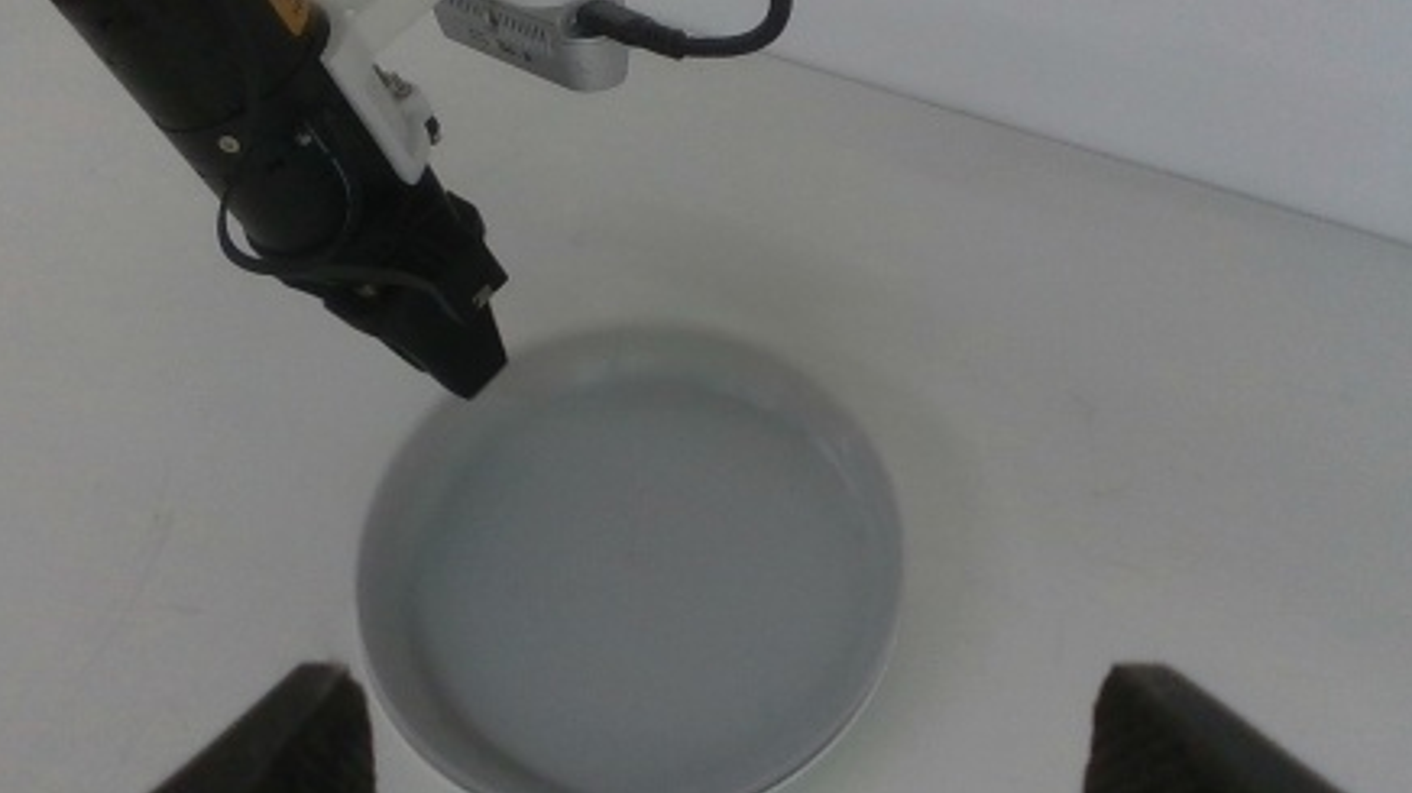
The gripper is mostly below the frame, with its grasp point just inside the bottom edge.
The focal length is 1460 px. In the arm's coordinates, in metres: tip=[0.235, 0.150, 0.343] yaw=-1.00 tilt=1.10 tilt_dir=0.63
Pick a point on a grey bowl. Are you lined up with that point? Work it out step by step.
Grey bowl: at (639, 568)
Going straight down, the gripper lands: below the picture
Gap right in the picture ≈ -0.048 m
Gap up in the picture ≈ 0.242 m
Picture right, in the arm's axes = (cos(yaw), sin(yaw)) = (cos(-1.00), sin(-1.00)) = (0.540, -0.841)
Picture up, in the arm's axes = (-sin(yaw), cos(yaw)) = (0.841, 0.540)
Move = gap right × picture right + gap up × picture up = -0.048 × (0.540, -0.841) + 0.242 × (0.841, 0.540) = (0.178, 0.171) m
Goal = tip + move = (0.235, 0.150) + (0.178, 0.171) = (0.413, 0.321) m
Distance to move = √(0.178² + 0.171²) = 0.247 m
Lined up (within 0.02 m)? 0.247 ≥ 0.02, so no
